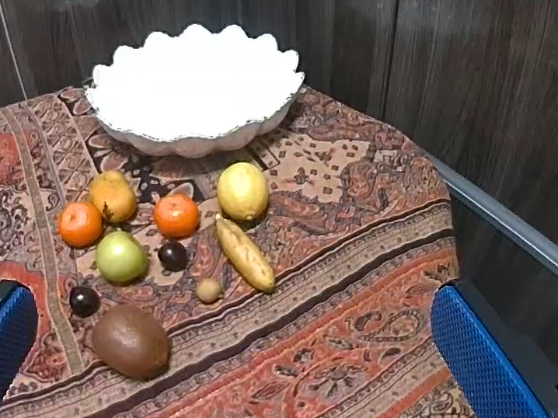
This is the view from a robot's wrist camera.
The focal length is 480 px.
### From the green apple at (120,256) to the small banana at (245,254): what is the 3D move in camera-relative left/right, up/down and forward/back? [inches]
Right: 4.5 inches, up: 0.1 inches and forward: 0.4 inches

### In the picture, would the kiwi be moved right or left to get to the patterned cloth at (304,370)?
Right

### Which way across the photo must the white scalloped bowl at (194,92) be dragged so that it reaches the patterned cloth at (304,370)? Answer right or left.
Right

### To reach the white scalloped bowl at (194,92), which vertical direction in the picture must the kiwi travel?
Up

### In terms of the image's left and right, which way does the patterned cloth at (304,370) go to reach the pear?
Left

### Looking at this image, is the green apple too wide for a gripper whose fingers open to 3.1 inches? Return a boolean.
False

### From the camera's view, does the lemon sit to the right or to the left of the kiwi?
Right

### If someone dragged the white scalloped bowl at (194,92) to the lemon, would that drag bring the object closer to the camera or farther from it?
Closer

